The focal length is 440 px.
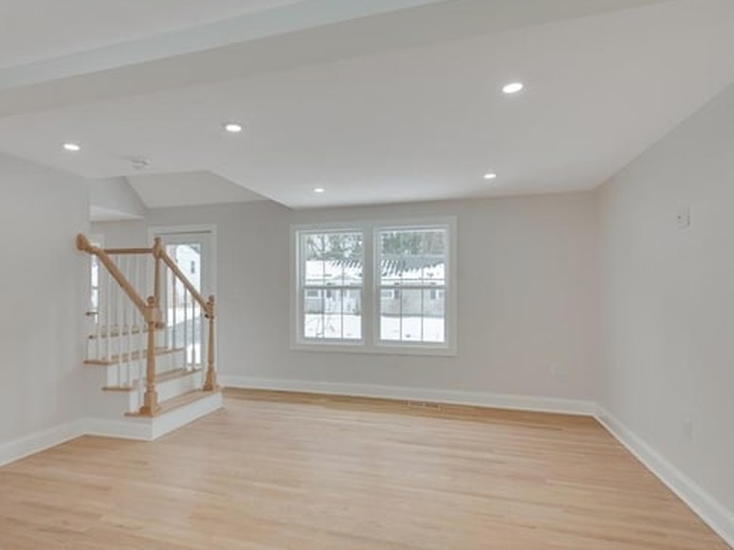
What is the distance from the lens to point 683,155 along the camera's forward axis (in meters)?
2.95

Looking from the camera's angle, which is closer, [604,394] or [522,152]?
[522,152]

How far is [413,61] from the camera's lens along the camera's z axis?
2014 mm

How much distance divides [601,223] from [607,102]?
93.7 inches

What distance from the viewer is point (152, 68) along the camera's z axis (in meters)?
1.76

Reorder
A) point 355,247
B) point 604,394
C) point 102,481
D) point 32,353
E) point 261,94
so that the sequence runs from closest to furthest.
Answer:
point 261,94 < point 102,481 < point 32,353 < point 604,394 < point 355,247

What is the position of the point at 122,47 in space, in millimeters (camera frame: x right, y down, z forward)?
(-1012, -934, 1732)

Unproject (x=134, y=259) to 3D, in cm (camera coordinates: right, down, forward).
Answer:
(-245, -16, 439)

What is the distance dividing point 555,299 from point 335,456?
296 cm

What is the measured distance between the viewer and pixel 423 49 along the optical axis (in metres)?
1.91

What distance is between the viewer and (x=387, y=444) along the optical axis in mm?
3686

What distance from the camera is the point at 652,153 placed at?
11.1 feet

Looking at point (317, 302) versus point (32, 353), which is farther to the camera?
point (317, 302)

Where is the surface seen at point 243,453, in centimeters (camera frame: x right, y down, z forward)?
(-98, 141, 336)

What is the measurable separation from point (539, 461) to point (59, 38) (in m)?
3.87

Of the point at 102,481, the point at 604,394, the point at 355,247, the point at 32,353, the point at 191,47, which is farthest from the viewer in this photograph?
the point at 355,247

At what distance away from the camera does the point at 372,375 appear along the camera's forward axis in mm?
5352

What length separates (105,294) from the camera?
411cm

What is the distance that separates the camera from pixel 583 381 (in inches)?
191

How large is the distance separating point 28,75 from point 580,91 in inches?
105

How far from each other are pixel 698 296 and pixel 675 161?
0.90 m

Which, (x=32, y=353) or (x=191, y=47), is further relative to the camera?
(x=32, y=353)

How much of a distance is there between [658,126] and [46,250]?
4.64m
